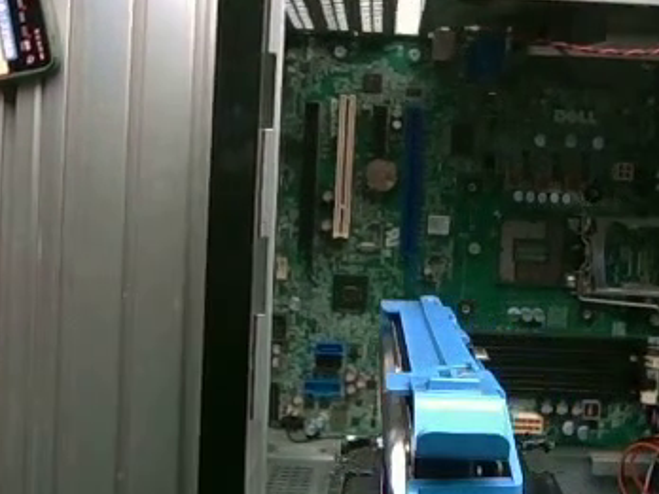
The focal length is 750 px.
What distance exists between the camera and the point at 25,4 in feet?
1.54

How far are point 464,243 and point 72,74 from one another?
0.884ft

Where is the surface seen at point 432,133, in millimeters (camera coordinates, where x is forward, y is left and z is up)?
(455, -64, 70)

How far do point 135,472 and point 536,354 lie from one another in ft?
0.87

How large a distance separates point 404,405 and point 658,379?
34.6 cm

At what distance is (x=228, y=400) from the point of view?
1.023ft

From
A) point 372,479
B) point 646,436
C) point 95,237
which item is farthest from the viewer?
point 95,237

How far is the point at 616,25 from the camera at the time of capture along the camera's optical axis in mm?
302

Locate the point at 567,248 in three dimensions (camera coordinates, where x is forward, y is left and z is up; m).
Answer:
(0.452, -0.147, -0.001)

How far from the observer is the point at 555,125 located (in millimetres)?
448

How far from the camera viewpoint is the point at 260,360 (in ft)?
1.04

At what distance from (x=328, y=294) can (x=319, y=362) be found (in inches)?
1.64

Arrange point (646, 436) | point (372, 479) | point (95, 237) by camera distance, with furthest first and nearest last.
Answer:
point (95, 237) → point (646, 436) → point (372, 479)

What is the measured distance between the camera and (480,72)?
0.45m

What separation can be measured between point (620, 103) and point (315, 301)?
22.4 centimetres

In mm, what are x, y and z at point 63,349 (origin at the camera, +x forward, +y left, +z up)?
(497, 169, -65)

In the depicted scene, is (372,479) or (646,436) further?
(646,436)

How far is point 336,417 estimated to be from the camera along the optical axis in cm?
47.0

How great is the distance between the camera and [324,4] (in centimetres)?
38.3

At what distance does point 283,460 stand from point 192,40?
0.27 metres

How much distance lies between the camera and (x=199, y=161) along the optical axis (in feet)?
1.58

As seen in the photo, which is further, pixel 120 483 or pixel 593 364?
pixel 120 483
